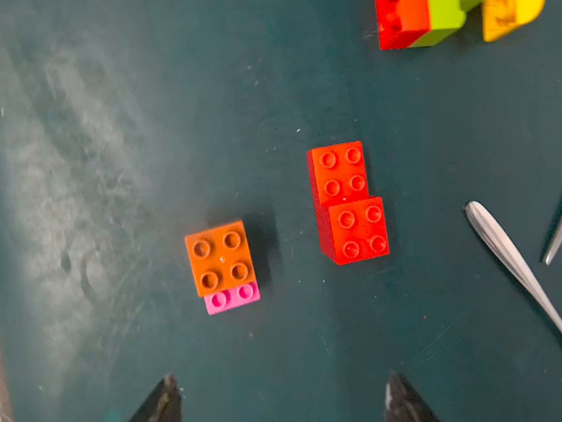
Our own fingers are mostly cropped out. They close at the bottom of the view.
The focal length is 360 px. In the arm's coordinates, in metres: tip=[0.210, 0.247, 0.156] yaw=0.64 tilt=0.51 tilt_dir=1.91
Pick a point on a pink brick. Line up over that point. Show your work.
Pink brick: at (228, 299)
Going straight down, the gripper lands at: (242, 291)
Gap right in the picture: about -0.008 m
Gap up in the picture: about -0.004 m
Picture right, in the arm's axes = (cos(yaw), sin(yaw)) = (cos(0.64), sin(0.64)) = (0.802, 0.597)
Picture up, in the arm's axes = (-sin(yaw), cos(yaw)) = (-0.597, 0.802)
Move = gap right * picture right + gap up * picture up = -0.008 * (0.802, 0.597) + (-0.004) * (-0.597, 0.802) = (-0.004, -0.008) m
Goal = tip + move = (0.210, 0.247) + (-0.004, -0.008) = (0.206, 0.239) m
Length of the move = sqrt((-0.004)^2 + (-0.008)^2) = 0.009 m
Lined up to begin with (within 0.02 m)? 0.009 < 0.02, so yes
